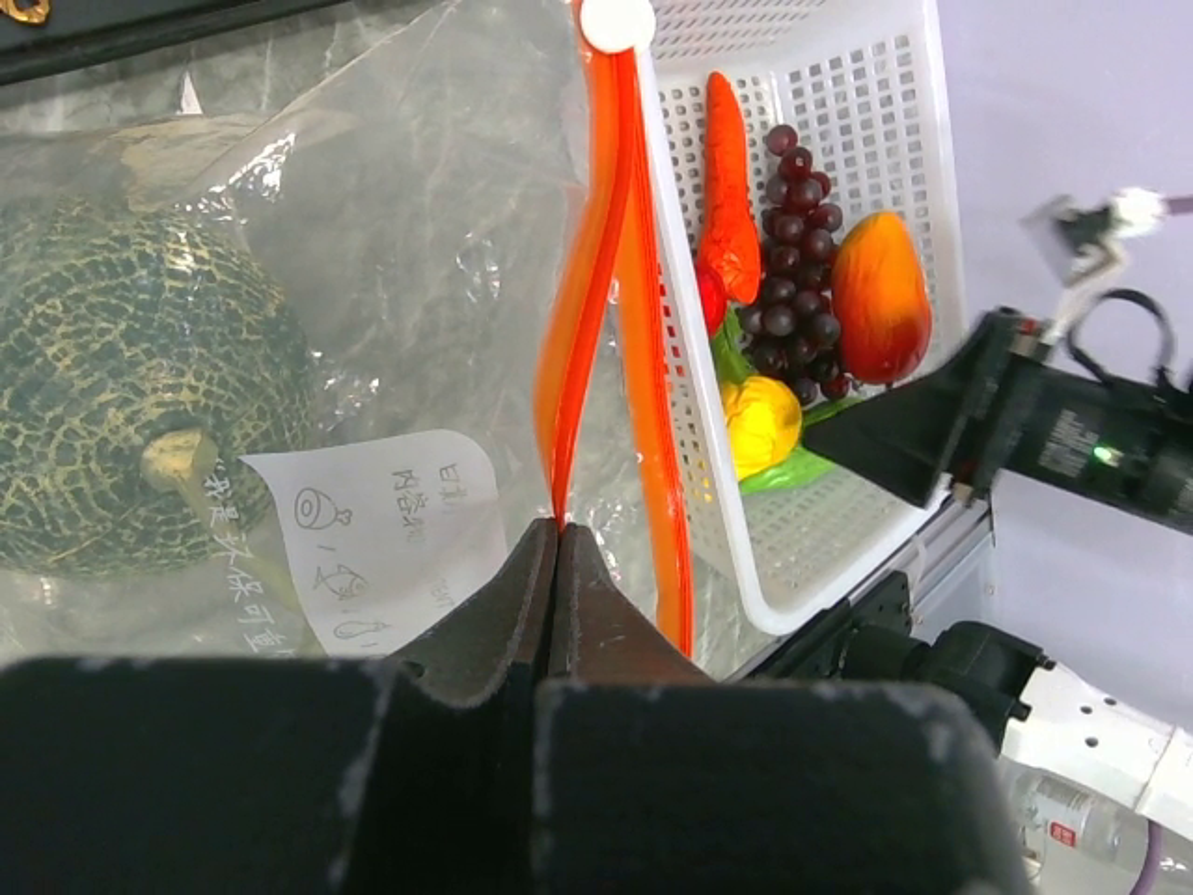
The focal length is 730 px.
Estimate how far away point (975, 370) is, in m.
0.338
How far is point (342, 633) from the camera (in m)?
0.355
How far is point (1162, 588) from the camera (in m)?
0.702
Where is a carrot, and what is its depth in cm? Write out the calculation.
Position in the image: (731, 252)
Edges: (729, 82), (729, 299)
Apparent size = 299 - 82 = 217 px
Actual size ≈ 13.8 cm
Distance = focal length × actual size / apparent size = 730 × 13.8 / 217 = 46.4 cm
